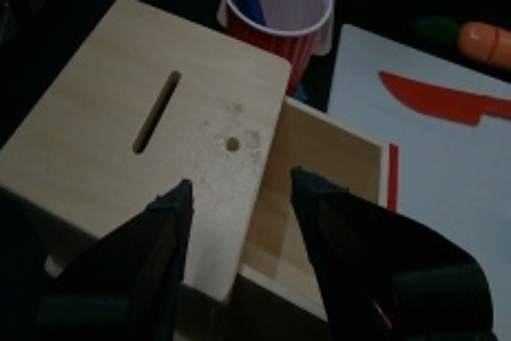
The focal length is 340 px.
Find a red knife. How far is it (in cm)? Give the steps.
Position in the image: (459, 105)
Edge pixels: (439, 115), (446, 87)
Size in the image = sqrt((446 - 439)^2 + (115 - 87)^2) = 29 px
True size: about 3.3 cm
Distance from the camera = focal length * true size / size in the image = 340 * 3.3 / 29 = 38.7 cm
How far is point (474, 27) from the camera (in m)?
0.386
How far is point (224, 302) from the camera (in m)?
0.157
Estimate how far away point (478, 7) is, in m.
0.465
